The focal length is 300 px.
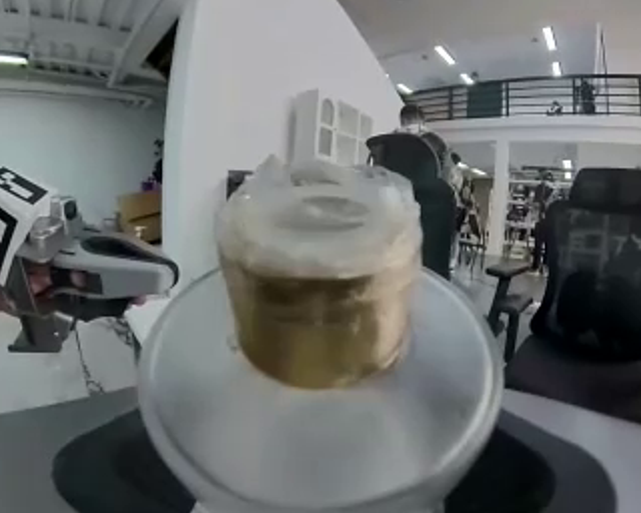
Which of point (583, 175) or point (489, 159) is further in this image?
point (489, 159)

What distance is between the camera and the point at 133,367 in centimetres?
139.0

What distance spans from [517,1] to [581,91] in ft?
8.190

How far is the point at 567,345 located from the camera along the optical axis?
0.969 metres

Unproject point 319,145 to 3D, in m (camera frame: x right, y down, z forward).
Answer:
(-0.011, -1.012, 2.640)

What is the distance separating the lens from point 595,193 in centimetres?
94.8

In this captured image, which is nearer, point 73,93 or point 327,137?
point 327,137

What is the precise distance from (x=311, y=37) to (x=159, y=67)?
1855 mm

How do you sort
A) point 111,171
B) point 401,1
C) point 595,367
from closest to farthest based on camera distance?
point 595,367, point 111,171, point 401,1

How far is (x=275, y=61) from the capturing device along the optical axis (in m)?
2.367

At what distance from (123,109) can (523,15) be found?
823.2 centimetres

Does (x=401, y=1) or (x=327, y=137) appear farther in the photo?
(x=401, y=1)

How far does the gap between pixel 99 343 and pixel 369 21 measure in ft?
27.183

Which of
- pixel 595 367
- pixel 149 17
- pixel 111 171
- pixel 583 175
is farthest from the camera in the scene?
pixel 111 171

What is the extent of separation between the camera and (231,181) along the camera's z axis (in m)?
1.432

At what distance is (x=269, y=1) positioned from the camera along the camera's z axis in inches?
84.77

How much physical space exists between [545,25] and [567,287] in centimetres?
748.0

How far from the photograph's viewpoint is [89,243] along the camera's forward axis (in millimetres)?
241

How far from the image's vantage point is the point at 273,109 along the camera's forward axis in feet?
8.196

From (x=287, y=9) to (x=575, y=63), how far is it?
25.683 feet

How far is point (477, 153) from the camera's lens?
584.1 centimetres

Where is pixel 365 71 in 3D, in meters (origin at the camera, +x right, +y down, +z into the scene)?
(0.559, -2.297, 3.341)

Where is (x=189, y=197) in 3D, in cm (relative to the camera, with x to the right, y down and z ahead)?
(-60.8, -26.8, 132.0)
